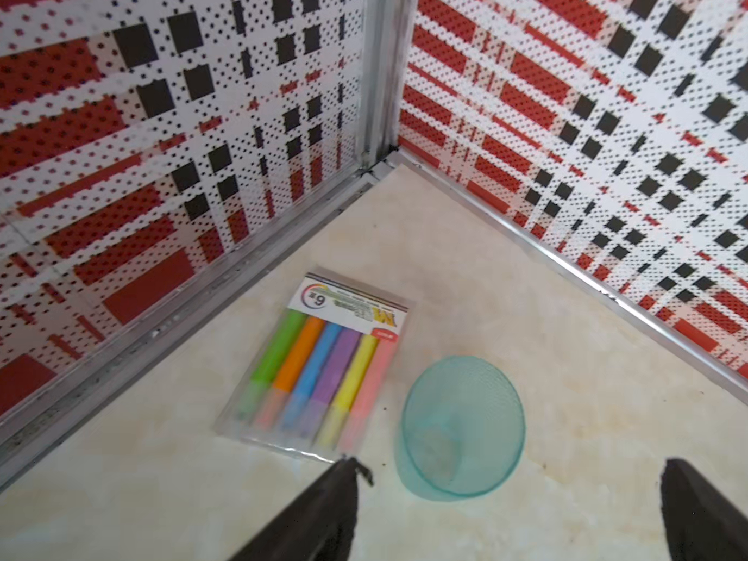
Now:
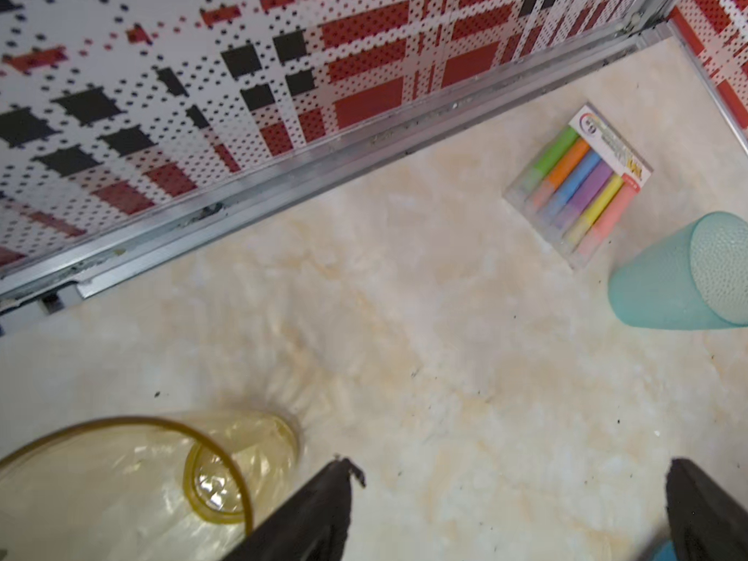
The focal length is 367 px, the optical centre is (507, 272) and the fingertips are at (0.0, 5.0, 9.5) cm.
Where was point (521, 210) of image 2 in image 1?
[247, 440]
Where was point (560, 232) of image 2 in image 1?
[308, 439]
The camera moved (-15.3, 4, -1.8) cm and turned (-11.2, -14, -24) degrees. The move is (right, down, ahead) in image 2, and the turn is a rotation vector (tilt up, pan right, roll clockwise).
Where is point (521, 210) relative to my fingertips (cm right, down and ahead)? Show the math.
Match in image 1: (247, 440)
Lens distortion: small
Without the rotation = (247, 440) rotated by (11.2, 14, 24) degrees = (346, 264)
Disparity in x = 346 - 521 = -175 px
Pixels from centre = 346 - 507 = -161 px
Depth = (focal length * move right - pixels from centre * move ahead) / disparity = (367 * (-15.3) - (-161) * (-1.8)) / (-175) = (-5615.1 - 289.8) / (-175) = -5904.9 / (-175) = 33.7 cm
Right of the camera ≈ 1.3 cm
Down from the camera ≈ -5.3 cm
From the fingertips = (right, down, depth) - fingertips = (1.3, -5.3, 33.7) - (0.0, 5.0, 9.5) = (1.3, -10.3, 24.2) cm
If I closed now, would that point be between the fingertips? no
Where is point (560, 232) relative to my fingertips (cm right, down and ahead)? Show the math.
Match in image 1: (308, 439)
Lens distortion: small
Without the rotation = (308, 439) rotated by (11.2, 14, 24) degrees = (388, 285)
Disparity in x = 388 - 560 = -172 px
Pixels from centre = 388 - 507 = -119 px
Depth = (focal length * move right - pixels from centre * move ahead) / disparity = (367 * (-15.3) - (-119) * (-1.8)) / (-172) = (-5615.1 - 214.2) / (-172) = -5829.3 / (-172) = 33.9 cm
Right of the camera ≈ 5.0 cm
Down from the camera ≈ -3.5 cm
From the fingertips = (right, down, depth) - fingertips = (5.0, -3.5, 33.9) - (0.0, 5.0, 9.5) = (5.0, -8.5, 24.4) cm
If I closed now, would that point be between the fingertips? no
